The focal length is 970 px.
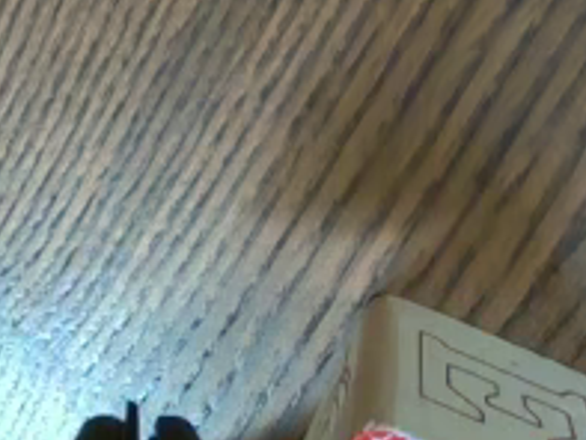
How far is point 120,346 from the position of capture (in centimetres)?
13.3

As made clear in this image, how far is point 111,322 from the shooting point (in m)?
0.132

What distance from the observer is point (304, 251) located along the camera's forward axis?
0.409 ft

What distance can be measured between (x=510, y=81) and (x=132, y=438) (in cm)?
5.9

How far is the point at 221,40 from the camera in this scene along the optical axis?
116 mm

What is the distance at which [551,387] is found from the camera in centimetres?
11.7

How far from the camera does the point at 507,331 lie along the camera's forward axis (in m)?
0.125

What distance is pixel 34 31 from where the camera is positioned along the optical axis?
0.119m

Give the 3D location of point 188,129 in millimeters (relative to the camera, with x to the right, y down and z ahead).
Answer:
(-13, -11, 121)

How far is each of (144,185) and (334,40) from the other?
0.031 metres

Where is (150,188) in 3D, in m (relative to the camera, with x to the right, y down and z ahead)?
(-0.019, -0.004, 0.124)

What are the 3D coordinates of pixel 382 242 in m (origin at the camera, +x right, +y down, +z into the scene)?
(0.010, 0.002, 0.123)

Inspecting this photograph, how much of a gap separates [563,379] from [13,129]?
0.074 m

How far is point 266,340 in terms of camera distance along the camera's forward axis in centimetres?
13.0

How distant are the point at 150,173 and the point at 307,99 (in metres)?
0.023

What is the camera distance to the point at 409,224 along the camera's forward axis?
122 mm

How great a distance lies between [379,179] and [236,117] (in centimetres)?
1.9

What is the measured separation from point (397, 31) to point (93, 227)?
47 millimetres
